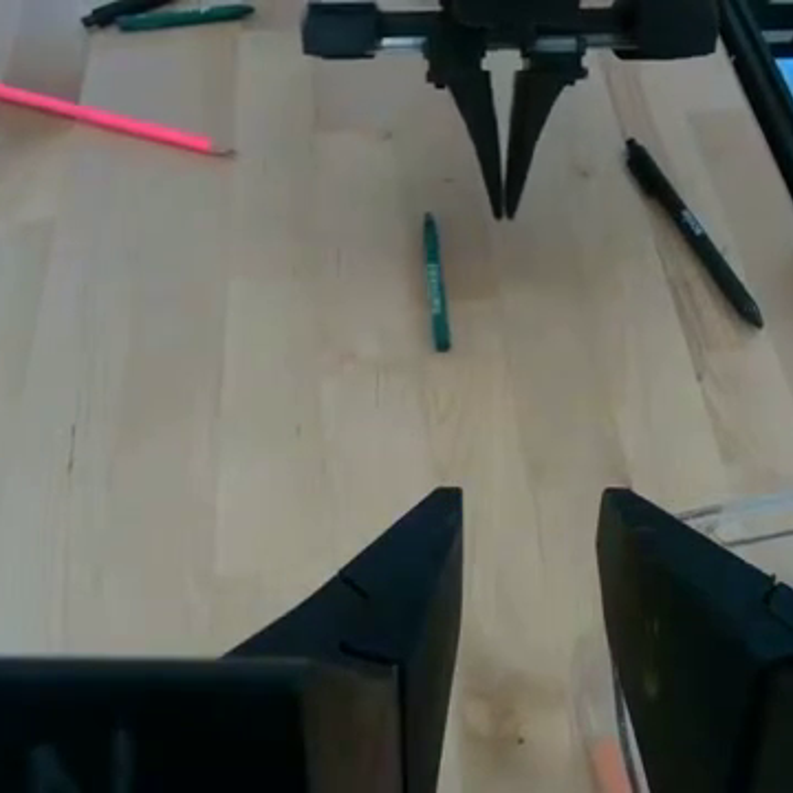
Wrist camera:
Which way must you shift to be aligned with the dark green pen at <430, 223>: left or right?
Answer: The answer is left.
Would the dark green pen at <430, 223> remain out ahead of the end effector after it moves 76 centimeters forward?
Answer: nope
